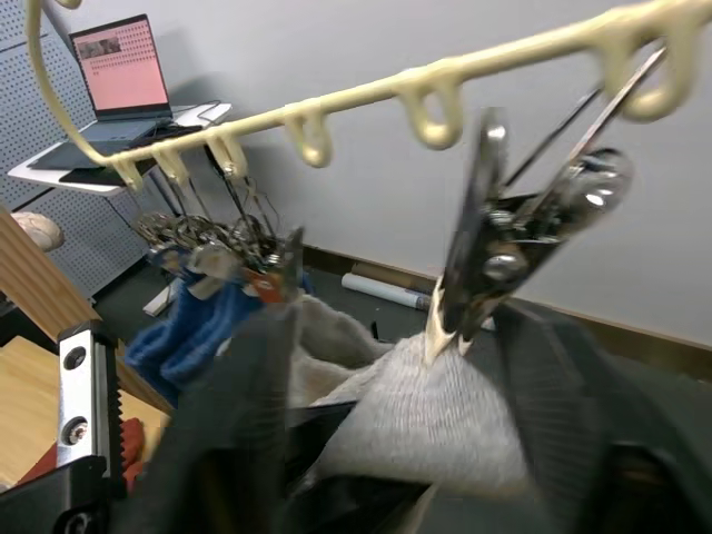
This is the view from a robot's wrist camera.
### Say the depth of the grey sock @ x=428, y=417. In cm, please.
The grey sock @ x=428, y=417 sits about 9.2 centimeters away.

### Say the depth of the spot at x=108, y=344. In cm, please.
The spot at x=108, y=344 sits about 12.1 centimeters away.

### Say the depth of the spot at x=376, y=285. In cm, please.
The spot at x=376, y=285 sits about 125.9 centimeters away.

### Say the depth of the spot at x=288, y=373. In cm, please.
The spot at x=288, y=373 sits about 8.8 centimeters away.

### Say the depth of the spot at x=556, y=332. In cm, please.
The spot at x=556, y=332 sits about 7.7 centimeters away.

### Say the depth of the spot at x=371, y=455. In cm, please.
The spot at x=371, y=455 sits about 9.5 centimeters away.

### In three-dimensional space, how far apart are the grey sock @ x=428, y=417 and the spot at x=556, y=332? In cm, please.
It's about 3.2 centimeters.

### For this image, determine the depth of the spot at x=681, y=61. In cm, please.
Roughly 8.0 centimeters.

